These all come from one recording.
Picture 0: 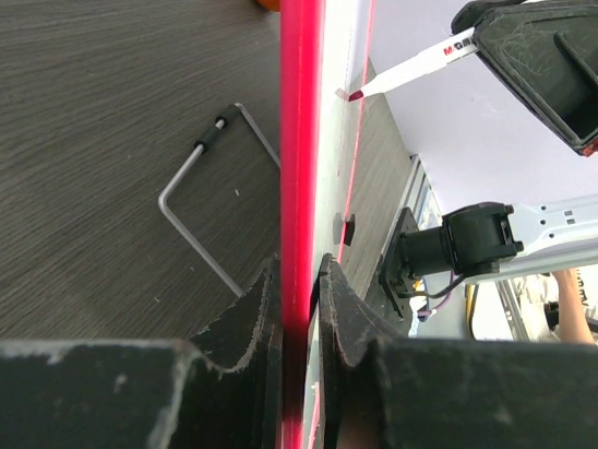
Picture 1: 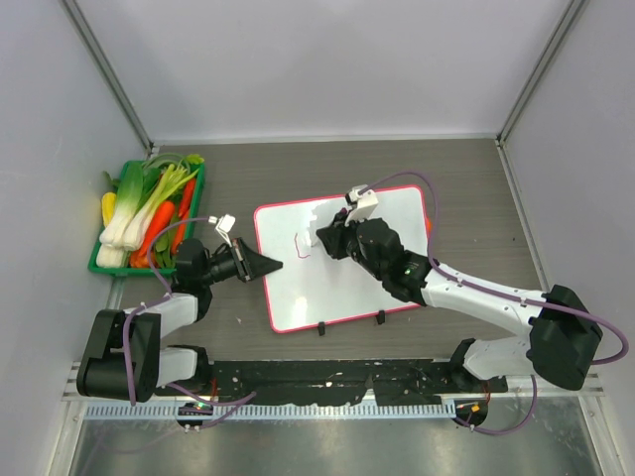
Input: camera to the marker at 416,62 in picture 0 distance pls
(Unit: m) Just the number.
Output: 0.182
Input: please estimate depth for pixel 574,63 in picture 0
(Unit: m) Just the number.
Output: 0.183
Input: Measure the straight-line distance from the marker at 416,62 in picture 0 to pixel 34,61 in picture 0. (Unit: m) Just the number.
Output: 0.188
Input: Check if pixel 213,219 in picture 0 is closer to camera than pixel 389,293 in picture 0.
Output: Yes
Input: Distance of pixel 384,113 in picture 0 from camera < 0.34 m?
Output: No
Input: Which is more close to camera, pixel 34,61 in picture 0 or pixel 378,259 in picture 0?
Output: pixel 34,61 in picture 0
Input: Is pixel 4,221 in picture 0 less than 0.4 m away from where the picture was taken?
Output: Yes
